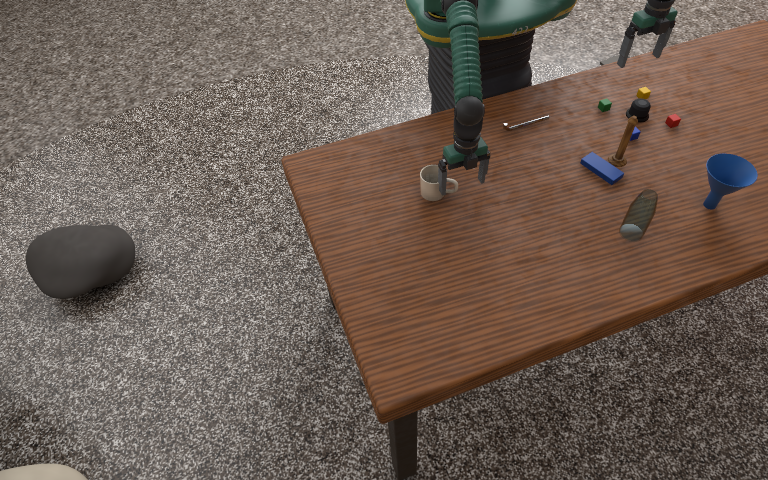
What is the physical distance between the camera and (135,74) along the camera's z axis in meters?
3.439

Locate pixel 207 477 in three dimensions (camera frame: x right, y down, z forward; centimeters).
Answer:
(-61.6, 82.9, 196.4)

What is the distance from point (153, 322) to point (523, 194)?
1620 millimetres

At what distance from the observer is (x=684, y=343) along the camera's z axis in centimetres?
219.9

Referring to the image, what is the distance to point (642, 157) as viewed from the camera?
1.714 m

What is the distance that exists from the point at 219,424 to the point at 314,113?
1.762 m

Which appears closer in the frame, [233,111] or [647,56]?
[647,56]

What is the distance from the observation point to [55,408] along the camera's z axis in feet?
7.031

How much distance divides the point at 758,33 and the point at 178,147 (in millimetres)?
2669

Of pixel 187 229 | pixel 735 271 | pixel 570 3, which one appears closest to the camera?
pixel 735 271

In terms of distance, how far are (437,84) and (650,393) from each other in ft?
4.643

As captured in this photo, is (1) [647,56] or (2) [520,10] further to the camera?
(1) [647,56]

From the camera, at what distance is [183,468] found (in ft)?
6.518

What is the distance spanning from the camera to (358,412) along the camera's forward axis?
6.838 ft

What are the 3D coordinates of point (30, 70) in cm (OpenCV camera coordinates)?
(-220.5, -105.7, 351.1)

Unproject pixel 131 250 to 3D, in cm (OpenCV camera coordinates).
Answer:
(-110.2, 4.6, 245.7)

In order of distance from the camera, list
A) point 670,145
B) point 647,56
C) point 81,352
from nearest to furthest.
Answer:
point 670,145
point 647,56
point 81,352

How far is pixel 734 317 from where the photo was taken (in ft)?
7.410

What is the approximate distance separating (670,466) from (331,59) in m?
2.748

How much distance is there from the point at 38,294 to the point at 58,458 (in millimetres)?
784

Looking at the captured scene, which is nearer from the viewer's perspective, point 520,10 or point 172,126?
point 520,10

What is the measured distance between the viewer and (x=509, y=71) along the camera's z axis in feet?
6.655

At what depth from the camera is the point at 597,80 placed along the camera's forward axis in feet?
6.399
